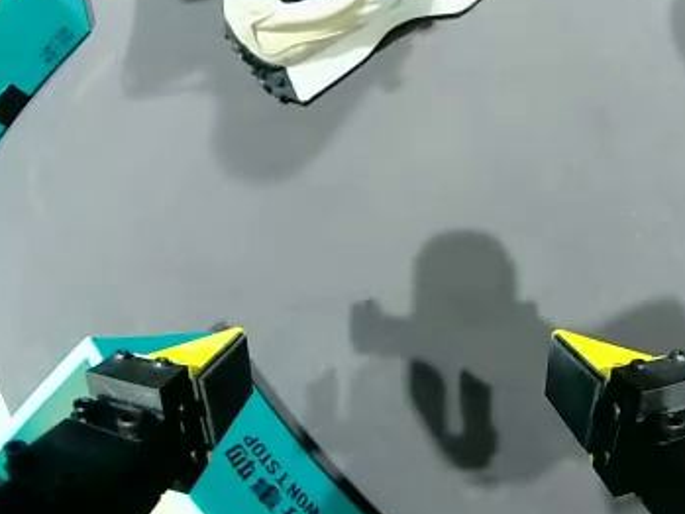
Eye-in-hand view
depth to pixel x=554, y=144: 0.277 m
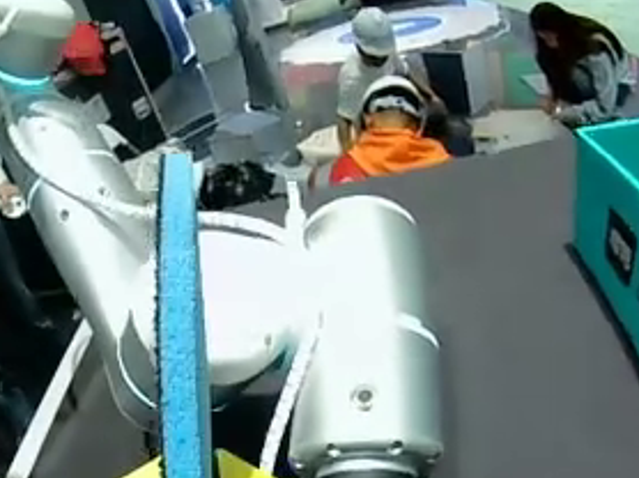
depth to pixel x=559, y=54: 2.147 m
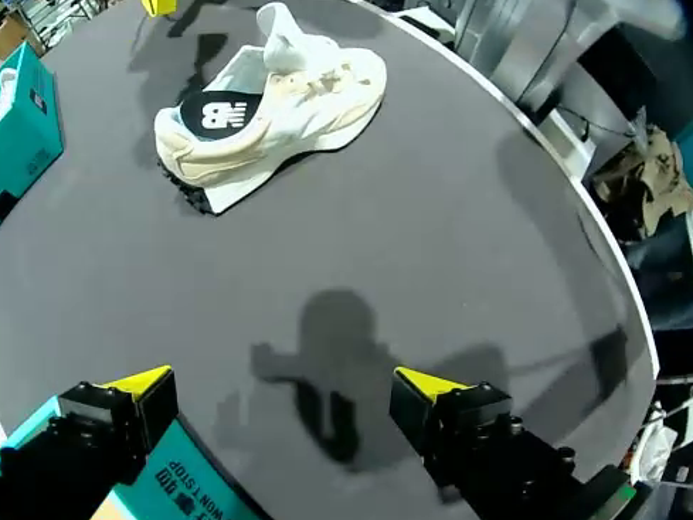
depth to pixel x=152, y=251: 0.277 m
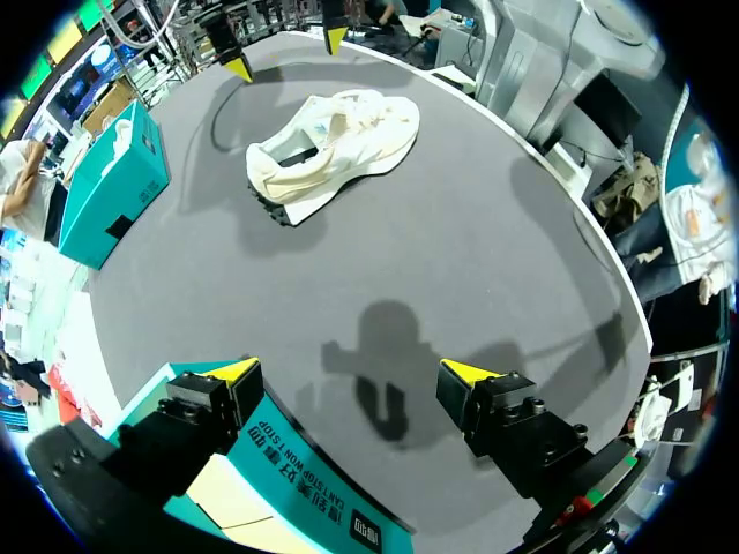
depth to pixel x=176, y=253: 0.324 m
